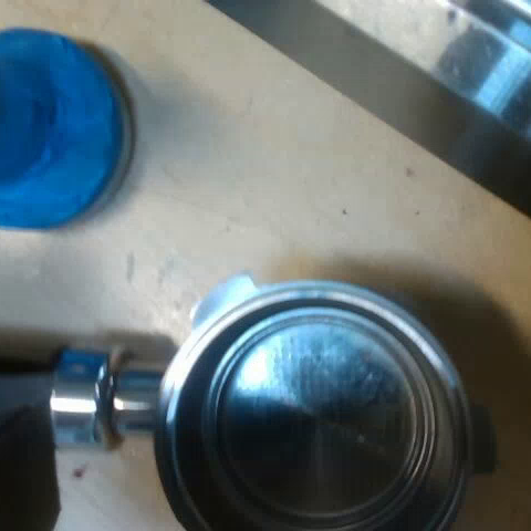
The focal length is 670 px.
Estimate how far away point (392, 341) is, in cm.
13.3
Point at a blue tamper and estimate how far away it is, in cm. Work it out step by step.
Position in the image: (28, 126)
Opposite edges: (28, 29), (28, 227)
Size in pixels = 227 − 29 = 198 px
Real size ≈ 4.8 cm
Depth = focal length × real size ÷ size in pixels = 670 × 4.8 ÷ 198 = 16.2 cm
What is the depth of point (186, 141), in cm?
17.3
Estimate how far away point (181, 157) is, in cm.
17.3
